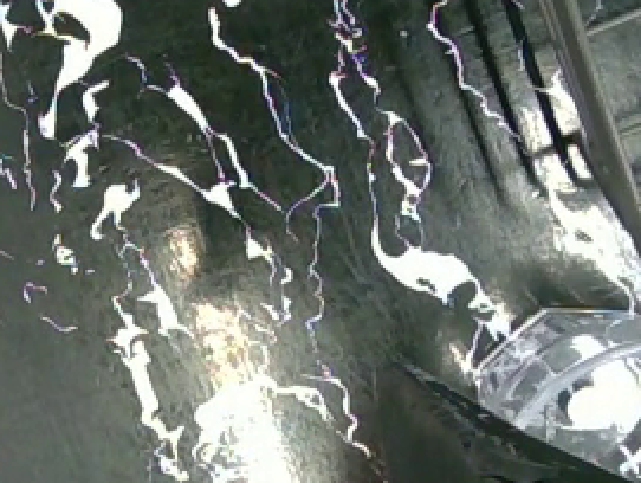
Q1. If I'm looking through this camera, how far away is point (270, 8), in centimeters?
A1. roughly 29.3 cm

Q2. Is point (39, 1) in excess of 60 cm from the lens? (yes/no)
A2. no

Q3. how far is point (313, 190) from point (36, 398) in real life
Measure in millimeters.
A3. roughly 119 mm

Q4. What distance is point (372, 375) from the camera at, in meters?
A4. roughly 0.306 m

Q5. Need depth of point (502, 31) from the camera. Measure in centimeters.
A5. roughly 29.3 cm

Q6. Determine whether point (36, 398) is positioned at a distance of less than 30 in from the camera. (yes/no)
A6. yes

